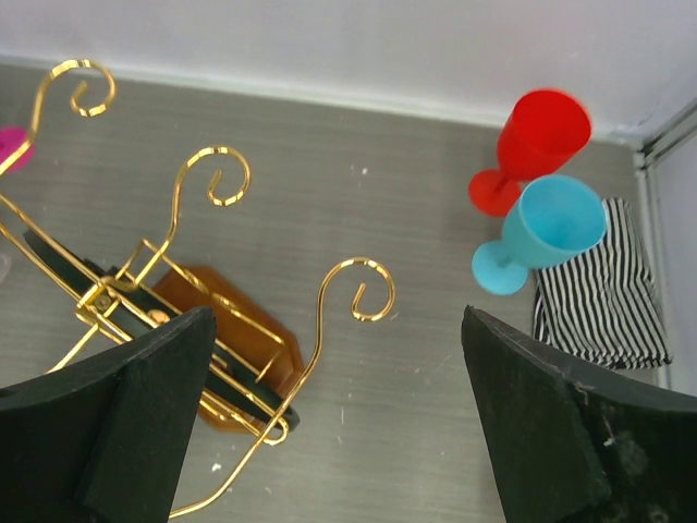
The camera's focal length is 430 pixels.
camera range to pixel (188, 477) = 48 cm
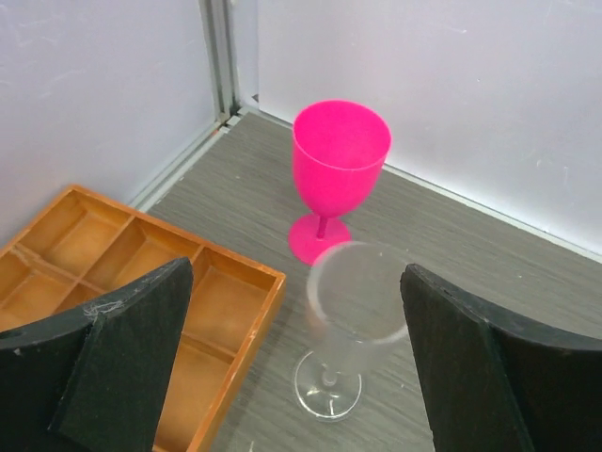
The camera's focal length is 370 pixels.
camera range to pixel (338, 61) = 46 cm
